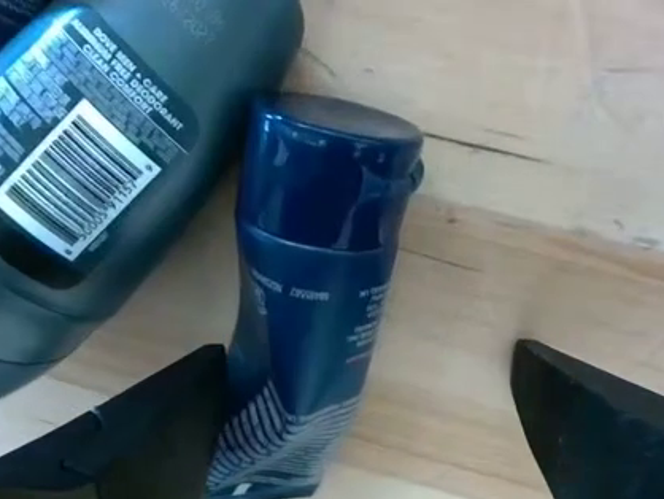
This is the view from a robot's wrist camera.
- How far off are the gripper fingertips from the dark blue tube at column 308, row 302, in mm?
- approx. 34 mm
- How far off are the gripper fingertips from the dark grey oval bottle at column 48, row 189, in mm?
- approx. 70 mm
